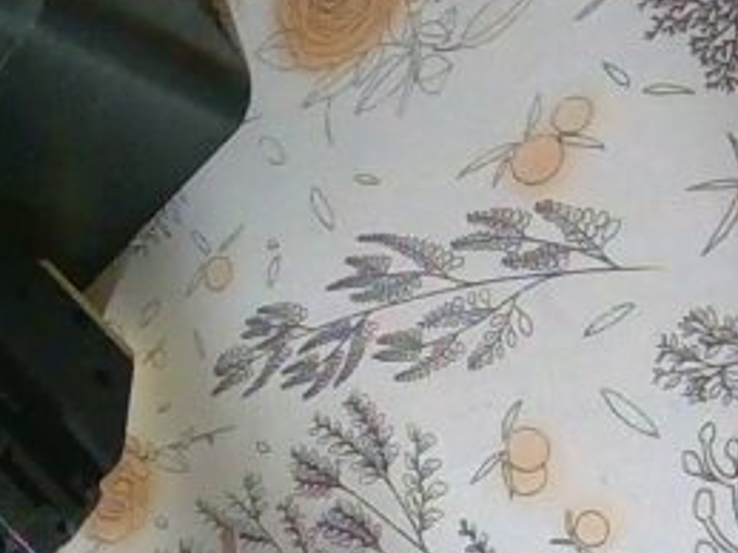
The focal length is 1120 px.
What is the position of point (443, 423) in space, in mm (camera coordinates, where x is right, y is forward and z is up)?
(15, 238, -31)

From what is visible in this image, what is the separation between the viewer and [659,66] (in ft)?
0.753

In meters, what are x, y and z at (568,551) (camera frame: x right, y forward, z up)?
(0.038, 0.216, -0.053)

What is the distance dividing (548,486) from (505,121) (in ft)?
0.258

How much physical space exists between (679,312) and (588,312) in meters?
0.018

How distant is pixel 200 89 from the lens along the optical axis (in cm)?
27.9

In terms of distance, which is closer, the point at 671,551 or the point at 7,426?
the point at 671,551

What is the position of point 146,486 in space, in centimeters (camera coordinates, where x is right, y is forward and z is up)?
(-5.8, 28.5, -5.5)

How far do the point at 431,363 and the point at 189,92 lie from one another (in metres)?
0.093

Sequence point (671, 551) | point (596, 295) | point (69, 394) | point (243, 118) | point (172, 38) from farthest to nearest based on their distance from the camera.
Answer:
point (243, 118), point (172, 38), point (69, 394), point (596, 295), point (671, 551)

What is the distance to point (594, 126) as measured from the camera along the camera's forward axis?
23.5 centimetres

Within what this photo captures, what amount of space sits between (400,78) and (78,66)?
74mm

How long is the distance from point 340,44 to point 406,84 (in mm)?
25

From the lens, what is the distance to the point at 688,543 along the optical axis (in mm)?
204

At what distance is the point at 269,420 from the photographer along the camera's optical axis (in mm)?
266

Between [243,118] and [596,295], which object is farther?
[243,118]

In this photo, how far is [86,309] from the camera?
275 mm

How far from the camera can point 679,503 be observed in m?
0.206

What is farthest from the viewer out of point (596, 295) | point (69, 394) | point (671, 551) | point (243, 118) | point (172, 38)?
point (243, 118)

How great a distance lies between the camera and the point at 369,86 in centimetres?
27.2

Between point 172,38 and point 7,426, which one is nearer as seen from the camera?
point 7,426

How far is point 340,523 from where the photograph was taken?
247 millimetres

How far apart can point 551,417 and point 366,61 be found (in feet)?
0.329
